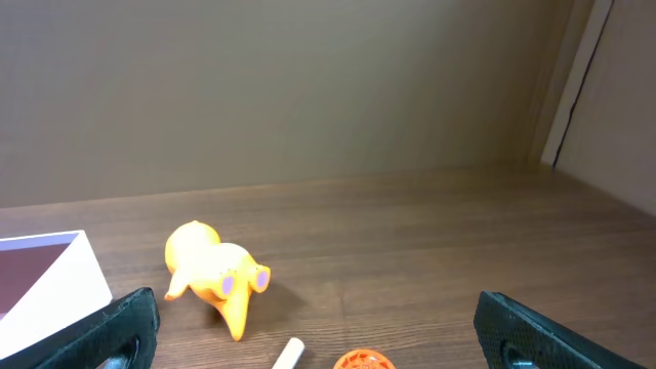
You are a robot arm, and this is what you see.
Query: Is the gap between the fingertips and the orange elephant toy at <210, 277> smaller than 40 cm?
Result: yep
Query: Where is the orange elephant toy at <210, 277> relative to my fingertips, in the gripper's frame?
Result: 10.7 cm left; 13.5 cm down; 17.1 cm forward
